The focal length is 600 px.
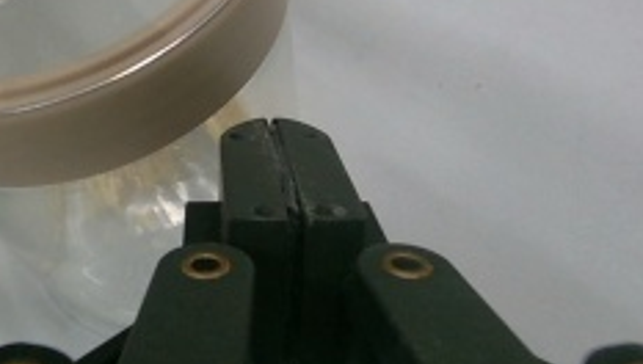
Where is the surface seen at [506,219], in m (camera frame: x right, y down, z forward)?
(0.046, 0.009, 0.164)

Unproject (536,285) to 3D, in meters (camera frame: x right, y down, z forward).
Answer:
(0.050, 0.024, 0.154)

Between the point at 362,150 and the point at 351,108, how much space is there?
0.61 inches

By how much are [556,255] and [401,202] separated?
38 millimetres

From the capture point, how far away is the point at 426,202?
0.168 m

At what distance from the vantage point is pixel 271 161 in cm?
9.2

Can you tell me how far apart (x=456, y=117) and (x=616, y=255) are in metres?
0.053

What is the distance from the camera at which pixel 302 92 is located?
0.627ft

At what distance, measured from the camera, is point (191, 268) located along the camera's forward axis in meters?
0.071

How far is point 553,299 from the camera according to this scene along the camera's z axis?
5.99 inches

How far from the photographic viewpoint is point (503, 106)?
183 mm

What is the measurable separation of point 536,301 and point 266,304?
0.092 metres

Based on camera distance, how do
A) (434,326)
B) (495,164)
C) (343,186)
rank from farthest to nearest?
(495,164)
(343,186)
(434,326)

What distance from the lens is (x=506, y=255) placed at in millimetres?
158

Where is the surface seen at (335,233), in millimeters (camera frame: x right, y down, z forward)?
(1, 6, 79)

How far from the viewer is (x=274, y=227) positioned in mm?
78

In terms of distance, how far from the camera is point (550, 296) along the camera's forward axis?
152mm

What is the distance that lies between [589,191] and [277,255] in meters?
0.115

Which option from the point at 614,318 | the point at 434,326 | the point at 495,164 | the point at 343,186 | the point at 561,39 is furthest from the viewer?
the point at 561,39

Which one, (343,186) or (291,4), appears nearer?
(343,186)

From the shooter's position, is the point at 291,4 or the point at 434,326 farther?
the point at 291,4
